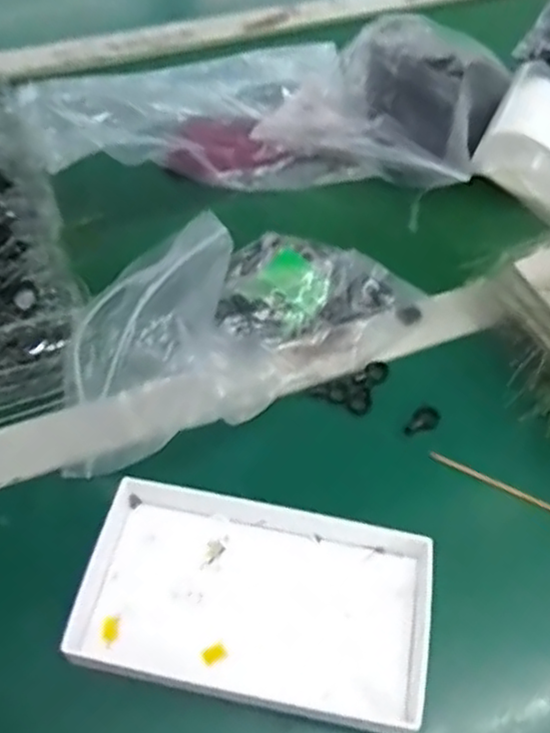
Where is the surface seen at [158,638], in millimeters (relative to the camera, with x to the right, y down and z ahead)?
(-61, 143, 362)

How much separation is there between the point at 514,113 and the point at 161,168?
0.311 m

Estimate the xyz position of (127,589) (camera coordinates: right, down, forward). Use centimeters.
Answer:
(-8.1, 12.3, 37.9)

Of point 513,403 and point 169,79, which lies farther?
point 169,79

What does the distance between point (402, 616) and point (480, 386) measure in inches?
6.51

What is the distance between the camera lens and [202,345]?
45.1 centimetres

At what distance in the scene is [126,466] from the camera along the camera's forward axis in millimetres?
420

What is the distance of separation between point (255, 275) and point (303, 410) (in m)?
0.108

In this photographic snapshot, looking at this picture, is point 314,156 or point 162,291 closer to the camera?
point 162,291

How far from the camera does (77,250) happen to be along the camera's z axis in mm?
482

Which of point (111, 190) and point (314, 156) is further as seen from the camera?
point (314, 156)

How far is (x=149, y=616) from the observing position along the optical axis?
369mm

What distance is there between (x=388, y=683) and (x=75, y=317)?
0.905ft

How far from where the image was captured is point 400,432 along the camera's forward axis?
1.501 feet

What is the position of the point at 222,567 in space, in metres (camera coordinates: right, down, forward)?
(-0.029, 0.113, 0.389)

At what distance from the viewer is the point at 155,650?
0.358m

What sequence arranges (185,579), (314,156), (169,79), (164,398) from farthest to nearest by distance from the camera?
(169,79), (314,156), (164,398), (185,579)

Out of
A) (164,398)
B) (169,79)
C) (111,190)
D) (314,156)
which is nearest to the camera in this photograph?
(164,398)

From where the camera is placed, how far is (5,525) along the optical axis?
15.71 inches

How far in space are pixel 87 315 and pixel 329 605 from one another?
22.0 centimetres

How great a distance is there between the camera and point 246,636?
0.367m

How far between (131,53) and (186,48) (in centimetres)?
6.2

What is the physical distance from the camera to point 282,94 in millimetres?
657
